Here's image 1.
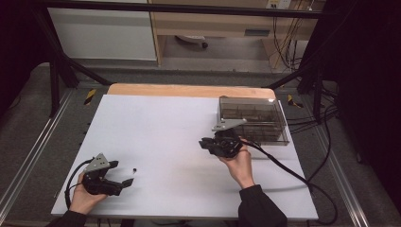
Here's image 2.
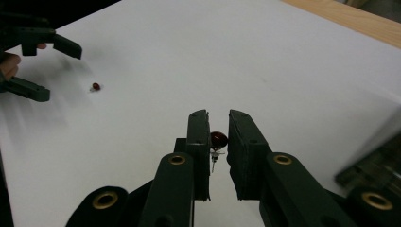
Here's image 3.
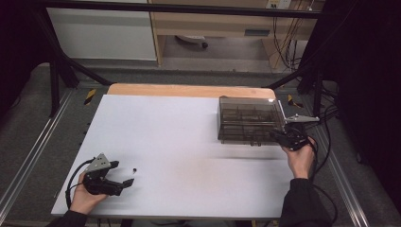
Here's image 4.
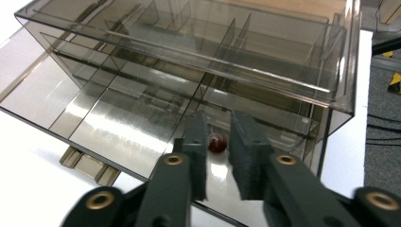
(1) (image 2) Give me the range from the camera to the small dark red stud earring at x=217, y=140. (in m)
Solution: 0.094 m, roughly.
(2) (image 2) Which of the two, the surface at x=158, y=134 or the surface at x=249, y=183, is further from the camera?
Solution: The surface at x=158, y=134, I'd say.
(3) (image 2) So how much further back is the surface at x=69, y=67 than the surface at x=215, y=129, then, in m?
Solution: The surface at x=69, y=67 sits 0.096 m further back.
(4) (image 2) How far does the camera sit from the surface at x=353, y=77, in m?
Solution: Roughly 0.271 m from the viewpoint.
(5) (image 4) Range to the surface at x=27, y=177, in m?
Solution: Close to 0.198 m.
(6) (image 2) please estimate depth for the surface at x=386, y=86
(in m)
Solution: Close to 0.258 m.
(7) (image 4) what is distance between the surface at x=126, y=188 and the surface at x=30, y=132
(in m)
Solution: Approximately 0.132 m.
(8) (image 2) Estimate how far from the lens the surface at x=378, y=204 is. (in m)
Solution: About 0.054 m.
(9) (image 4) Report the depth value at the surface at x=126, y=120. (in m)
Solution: 0.225 m.
